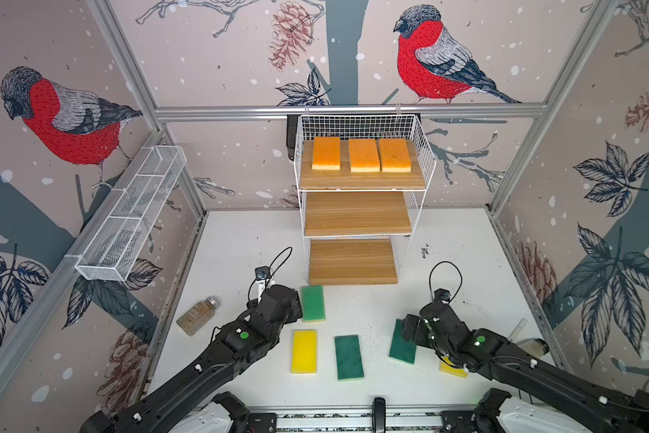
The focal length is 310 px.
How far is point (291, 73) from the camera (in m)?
0.89
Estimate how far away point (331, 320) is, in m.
0.93
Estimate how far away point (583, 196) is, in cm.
80.5
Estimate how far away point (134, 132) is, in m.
0.89
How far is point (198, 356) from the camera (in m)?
0.52
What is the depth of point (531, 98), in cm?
93.3
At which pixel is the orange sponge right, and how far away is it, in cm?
(395, 156), 74.7 cm
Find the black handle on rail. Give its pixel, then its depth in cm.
(378, 406), 75.0 cm
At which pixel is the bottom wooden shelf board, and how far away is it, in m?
(332, 262), 1.060 m
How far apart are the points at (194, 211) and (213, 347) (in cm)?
83.5
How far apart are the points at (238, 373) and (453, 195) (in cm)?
101.7
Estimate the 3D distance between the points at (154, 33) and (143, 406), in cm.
87.2
